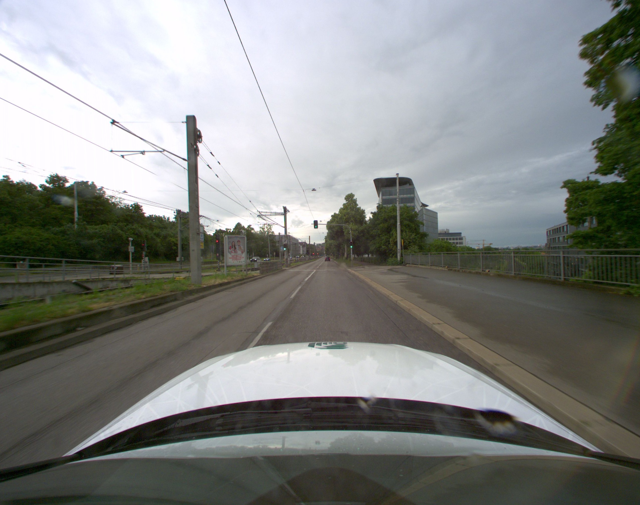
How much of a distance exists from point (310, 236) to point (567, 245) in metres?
68.1

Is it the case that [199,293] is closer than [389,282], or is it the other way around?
[199,293]

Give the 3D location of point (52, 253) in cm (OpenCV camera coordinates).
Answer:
(-2895, 29, 2549)

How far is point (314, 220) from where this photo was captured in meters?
30.7

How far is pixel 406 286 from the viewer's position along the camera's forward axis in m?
9.99

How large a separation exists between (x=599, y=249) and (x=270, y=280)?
50.0 ft

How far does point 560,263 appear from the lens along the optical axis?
30.8ft

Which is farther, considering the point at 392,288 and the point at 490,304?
the point at 392,288

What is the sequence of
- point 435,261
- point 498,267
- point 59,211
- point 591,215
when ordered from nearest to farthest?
point 591,215, point 498,267, point 435,261, point 59,211

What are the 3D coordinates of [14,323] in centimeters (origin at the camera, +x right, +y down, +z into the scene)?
(-528, 122, 408)

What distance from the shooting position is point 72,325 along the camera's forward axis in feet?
15.2

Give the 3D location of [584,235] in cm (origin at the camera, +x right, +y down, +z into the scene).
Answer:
(1045, -61, 961)

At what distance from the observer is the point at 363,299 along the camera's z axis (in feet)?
25.6

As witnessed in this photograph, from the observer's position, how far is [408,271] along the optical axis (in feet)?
60.0

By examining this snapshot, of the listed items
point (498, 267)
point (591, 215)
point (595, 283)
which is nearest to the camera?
point (591, 215)

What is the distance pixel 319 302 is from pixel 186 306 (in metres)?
4.06

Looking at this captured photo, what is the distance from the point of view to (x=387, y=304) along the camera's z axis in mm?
7031

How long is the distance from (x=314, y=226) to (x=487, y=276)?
20965 mm

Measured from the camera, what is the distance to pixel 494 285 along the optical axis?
9.69 meters

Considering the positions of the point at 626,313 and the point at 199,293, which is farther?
the point at 199,293

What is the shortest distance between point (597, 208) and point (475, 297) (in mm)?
5069

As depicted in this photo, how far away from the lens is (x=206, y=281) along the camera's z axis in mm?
10899

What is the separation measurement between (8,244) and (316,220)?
31.3m
